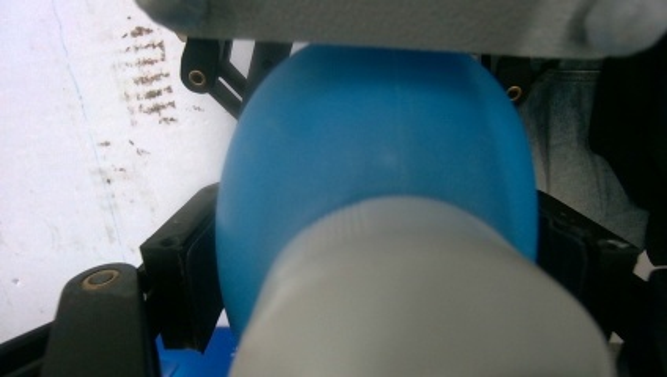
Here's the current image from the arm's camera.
(1) Is the blue bottle at column 370, row 150 nearer the camera than the point at column 27, row 283, or is it the reverse? Tell me briefly.
Solution: Closer: the blue bottle at column 370, row 150
(2) Who's closer to the camera, the point at column 101, row 162 or the point at column 214, row 302? Tell me briefly.
Solution: the point at column 214, row 302
(3) how far away is the point at column 197, row 266 from the camera in this shot
Roughly is fine. Tell me briefly.
Solution: Roughly 9 centimeters from the viewpoint.
(4) If I'm looking through this camera, how far away is the point at column 565, row 115? Roughly is fine. Tell me briefly.
Solution: Somewhere near 36 centimeters.
(5) The point at column 337, row 87: less than 14 centimeters from camera? Reply YES or NO.
Solution: YES
